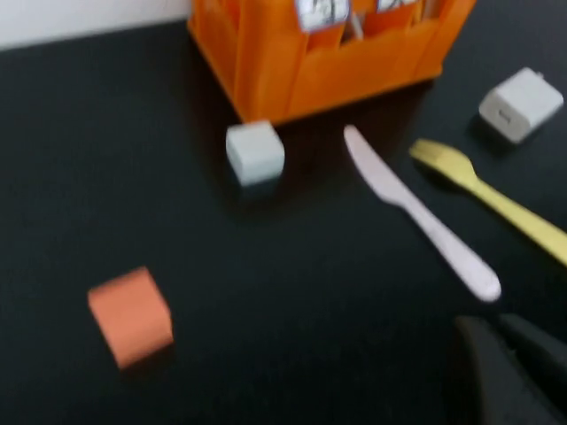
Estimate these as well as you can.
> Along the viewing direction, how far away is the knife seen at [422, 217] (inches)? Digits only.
17
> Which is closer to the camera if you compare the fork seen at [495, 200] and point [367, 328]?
point [367, 328]
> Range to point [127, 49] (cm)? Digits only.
49
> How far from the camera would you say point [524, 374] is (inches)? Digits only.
3
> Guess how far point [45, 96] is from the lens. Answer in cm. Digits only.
45
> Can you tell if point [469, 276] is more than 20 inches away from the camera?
No
